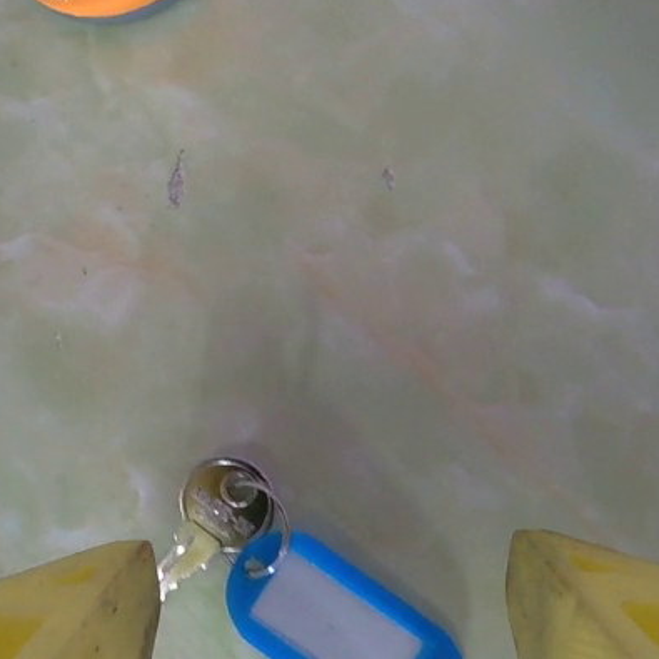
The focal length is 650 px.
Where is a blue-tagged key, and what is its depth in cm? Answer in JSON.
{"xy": [361, 646], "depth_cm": 11.8}
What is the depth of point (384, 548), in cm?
12.5
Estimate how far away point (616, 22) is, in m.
0.136
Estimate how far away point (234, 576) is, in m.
0.122
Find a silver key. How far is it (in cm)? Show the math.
Pixel: (227, 511)
Edges: (180, 496), (229, 558)
Span in the image = sqrt((229 - 180)^2 + (558 - 496)^2) = 79 px
True span ≈ 1.5 cm
Depth = focal length * true span / span in the image = 650 * 1.5 / 79 = 12.3 cm
